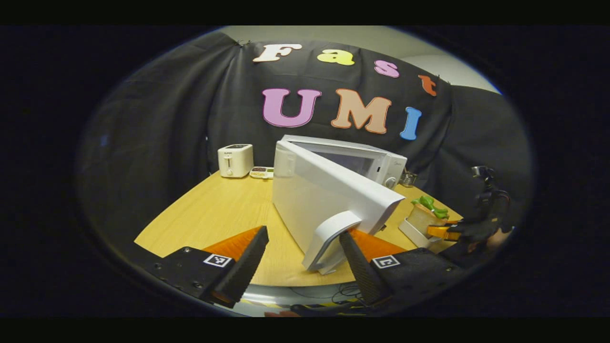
The z-distance from the camera to point (x=379, y=206) is 123 mm.
A straight line from point (x=277, y=208) to point (x=397, y=270) would be 379 mm long.
From the lens, point (x=398, y=158) is about 403 mm away.
The estimated depth of point (x=272, y=75) from the camera is 610 mm.
The difference in camera distance, point (x=217, y=75) minus point (x=288, y=150), is 240 mm.
The camera sees point (x=277, y=208) at a depth of 412 mm.
